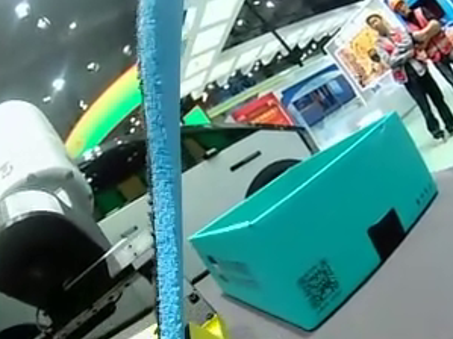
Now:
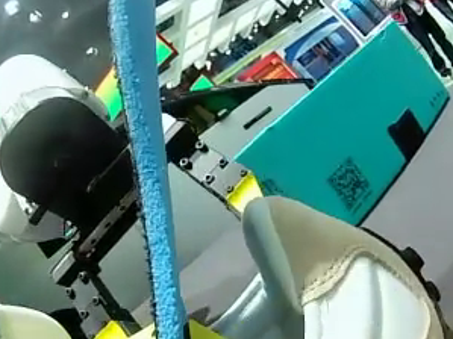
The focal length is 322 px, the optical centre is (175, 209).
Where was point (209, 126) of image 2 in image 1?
[197, 163]
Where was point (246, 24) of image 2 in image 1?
[247, 61]
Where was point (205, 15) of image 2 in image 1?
[209, 47]
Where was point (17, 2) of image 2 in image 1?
[28, 5]
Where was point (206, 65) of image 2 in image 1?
[203, 97]
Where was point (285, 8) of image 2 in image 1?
[288, 50]
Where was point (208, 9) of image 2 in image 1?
[213, 42]
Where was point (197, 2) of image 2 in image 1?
[204, 33]
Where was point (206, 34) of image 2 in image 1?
[207, 65]
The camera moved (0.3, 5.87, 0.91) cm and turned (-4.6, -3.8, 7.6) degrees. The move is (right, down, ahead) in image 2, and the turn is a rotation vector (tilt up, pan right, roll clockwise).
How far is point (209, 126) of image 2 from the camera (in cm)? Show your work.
Match in image 1: (197, 163)
Lens distortion: small
Without the rotation = (197, 163) rotated by (4.6, 3.8, -7.6) degrees = (211, 132)
Disparity in y = 132 - 126 = 6 px, too small to triangulate
Depth ~ 269.6 cm
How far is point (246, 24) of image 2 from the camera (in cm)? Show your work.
Match in image 1: (247, 61)
Lens distortion: too large to triangulate
Depth ~ 682.3 cm
